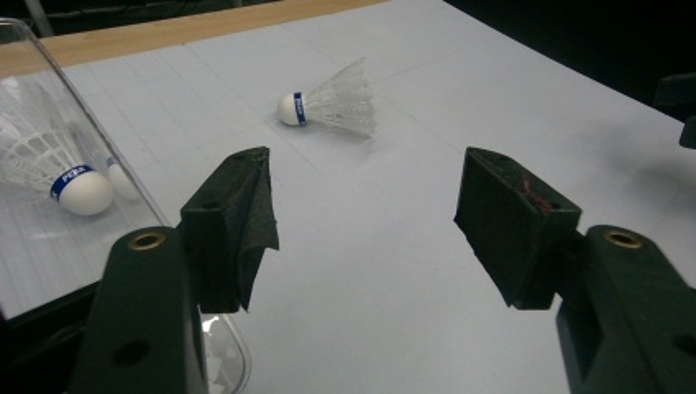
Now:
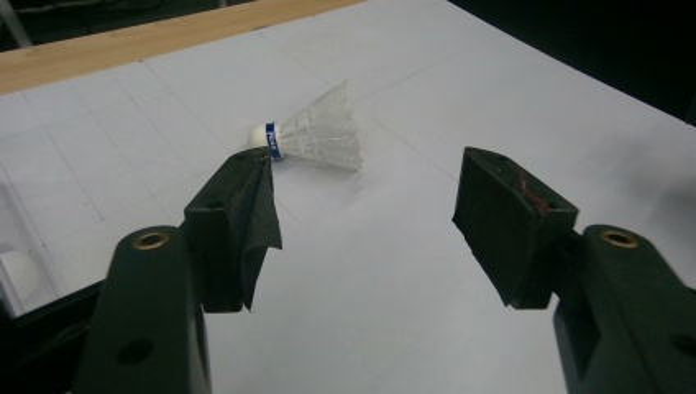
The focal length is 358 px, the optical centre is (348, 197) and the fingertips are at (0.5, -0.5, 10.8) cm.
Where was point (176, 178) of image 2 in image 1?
[216, 135]
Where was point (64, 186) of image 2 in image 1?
[125, 135]
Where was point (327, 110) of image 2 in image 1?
[347, 80]
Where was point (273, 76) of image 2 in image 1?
[297, 61]
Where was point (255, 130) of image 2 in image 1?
[284, 98]
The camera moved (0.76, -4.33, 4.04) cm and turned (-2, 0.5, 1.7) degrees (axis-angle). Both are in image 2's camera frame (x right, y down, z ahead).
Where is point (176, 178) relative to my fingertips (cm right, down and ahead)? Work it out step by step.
Same point in image 1: (216, 135)
Lens distortion: small
Corrected for the turn = (216, 135) rotated by (2, -0.5, -1.7) degrees = (210, 126)
Parallax in y = 126 - 178 = -52 px
Pixels from centre = 126 - 197 = -71 px
Depth = (focal length * move down - pixels from centre * move ahead) / parallax = (358 * (-4.33) - (-71) * 4.04) / (-52) = (-1550.14 - (-286.84)) / (-52) = -1263.3 / (-52) = 24.3 cm
Right of the camera = (x - centre x) * depth / focal length = (176 - 348) * 24.3 / 358 = -11.7 cm
Down from the camera = (y - centre y) * depth / focal length = (178 - 197) * 24.3 / 358 = -1.3 cm
From the fingertips = (right, down, depth) - fingertips = (-11.7, -1.3, 24.3) - (0.5, -0.5, 10.8) = (-12.2, -0.8, 13.5) cm
Between the fingers? no
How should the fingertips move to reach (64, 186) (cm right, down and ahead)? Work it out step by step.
Same point in image 1: (125, 135)
Lens distortion: small
Corrected for the turn = (125, 135) rotated by (2, -0.5, -1.7) degrees = (117, 128)
Parallax in y = 128 - 186 = -58 px
Pixels from centre = 128 - 197 = -69 px
Depth = (focal length * move down - pixels from centre * move ahead) / parallax = (358 * (-4.33) - (-69) * 4.04) / (-58) = (-1550.14 - (-278.76)) / (-58) = -1271.38 / (-58) = 21.9 cm
Right of the camera ~ -17.6 cm
Down from the camera ~ -0.7 cm
From the fingertips = (right, down, depth) - fingertips = (-17.6, -0.7, 21.9) - (0.5, -0.5, 10.8) = (-18.1, -0.2, 11.1) cm
Between the fingers? no
